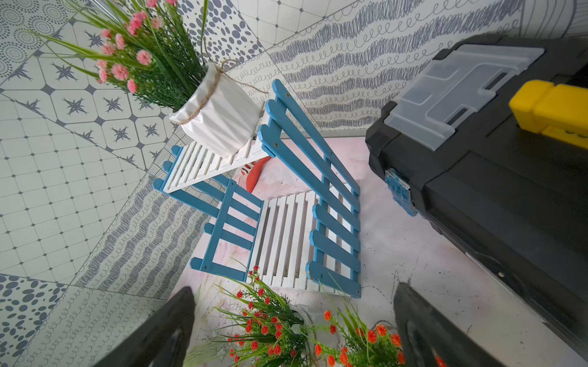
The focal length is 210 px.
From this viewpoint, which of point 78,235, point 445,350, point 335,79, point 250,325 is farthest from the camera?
point 78,235

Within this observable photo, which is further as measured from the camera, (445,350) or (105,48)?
(105,48)

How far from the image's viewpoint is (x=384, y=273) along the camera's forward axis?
0.355 meters

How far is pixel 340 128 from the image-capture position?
1.967ft

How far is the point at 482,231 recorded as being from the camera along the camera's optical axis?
183mm

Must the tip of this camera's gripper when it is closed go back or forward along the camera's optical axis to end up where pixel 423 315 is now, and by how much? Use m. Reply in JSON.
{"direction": "back", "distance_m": 0.020}

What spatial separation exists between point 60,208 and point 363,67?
0.825 meters

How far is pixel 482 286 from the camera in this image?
278 millimetres

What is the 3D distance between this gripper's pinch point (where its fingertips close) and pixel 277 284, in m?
0.398

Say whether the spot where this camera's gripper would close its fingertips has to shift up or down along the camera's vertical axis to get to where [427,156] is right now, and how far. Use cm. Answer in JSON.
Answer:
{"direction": "up", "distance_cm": 7.4}

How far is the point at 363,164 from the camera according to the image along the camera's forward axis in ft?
1.594

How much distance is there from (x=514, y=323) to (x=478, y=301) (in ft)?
0.111

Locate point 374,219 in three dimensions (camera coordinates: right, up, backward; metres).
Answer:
(0.165, -0.075, -0.410)

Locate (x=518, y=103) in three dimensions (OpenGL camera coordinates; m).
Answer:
(0.170, 0.053, -0.154)

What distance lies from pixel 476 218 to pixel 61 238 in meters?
0.885

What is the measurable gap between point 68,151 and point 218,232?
476mm

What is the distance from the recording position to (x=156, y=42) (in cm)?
18.6

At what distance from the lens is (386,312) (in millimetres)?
328

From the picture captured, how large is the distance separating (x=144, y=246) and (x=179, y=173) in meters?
0.493

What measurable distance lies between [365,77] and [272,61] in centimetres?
22.5

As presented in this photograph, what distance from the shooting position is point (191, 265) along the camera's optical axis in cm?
42.0

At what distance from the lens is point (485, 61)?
226mm

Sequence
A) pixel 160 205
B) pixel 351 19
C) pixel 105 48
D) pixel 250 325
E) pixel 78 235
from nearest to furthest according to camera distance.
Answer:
pixel 105 48, pixel 250 325, pixel 351 19, pixel 78 235, pixel 160 205

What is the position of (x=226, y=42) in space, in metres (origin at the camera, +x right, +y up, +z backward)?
(-0.164, 0.321, -0.517)

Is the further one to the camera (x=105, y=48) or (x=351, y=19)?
(x=351, y=19)

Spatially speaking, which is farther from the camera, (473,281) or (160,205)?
(160,205)

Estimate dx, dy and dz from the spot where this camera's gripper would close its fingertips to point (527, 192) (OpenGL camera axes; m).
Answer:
(0.184, 0.041, -0.065)
